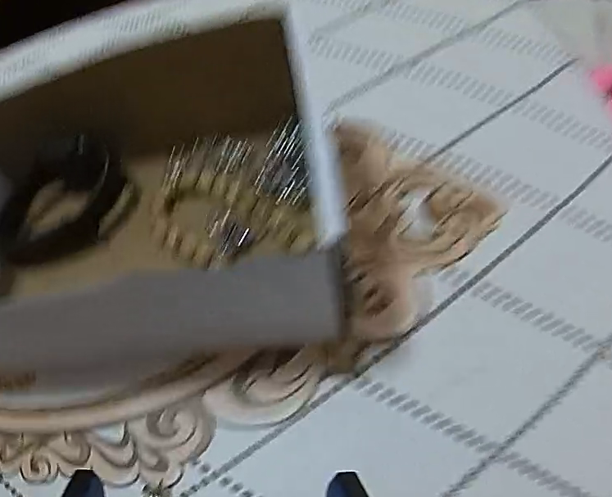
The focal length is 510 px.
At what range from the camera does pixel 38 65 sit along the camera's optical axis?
33.0 centimetres

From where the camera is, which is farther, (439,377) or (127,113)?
(127,113)

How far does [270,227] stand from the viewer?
0.218m

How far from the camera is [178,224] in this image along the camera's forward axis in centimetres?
22.8

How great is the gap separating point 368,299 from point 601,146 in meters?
0.156

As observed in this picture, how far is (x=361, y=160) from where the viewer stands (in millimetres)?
237

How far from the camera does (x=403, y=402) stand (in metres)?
0.178

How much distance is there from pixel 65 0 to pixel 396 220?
4.929 ft

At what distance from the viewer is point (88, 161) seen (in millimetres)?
229

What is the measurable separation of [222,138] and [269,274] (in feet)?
0.420

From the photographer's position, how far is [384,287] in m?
0.202

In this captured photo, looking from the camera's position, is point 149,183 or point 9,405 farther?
point 149,183

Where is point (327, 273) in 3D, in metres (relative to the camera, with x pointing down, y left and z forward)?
(0.007, -0.006, 0.146)

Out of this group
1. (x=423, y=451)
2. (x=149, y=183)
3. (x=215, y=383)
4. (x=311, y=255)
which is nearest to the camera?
(x=311, y=255)

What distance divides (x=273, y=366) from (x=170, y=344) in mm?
40

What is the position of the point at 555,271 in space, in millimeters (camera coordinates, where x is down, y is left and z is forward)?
(5, -107, 198)

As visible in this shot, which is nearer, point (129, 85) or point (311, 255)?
point (311, 255)

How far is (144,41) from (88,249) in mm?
103

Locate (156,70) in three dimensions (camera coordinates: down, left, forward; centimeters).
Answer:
(-8.2, 6.3, 21.1)

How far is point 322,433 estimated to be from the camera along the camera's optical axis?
17.5 cm

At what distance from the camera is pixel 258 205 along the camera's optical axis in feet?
0.734

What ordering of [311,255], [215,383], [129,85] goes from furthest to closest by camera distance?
[129,85] > [215,383] > [311,255]

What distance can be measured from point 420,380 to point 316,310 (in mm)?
51
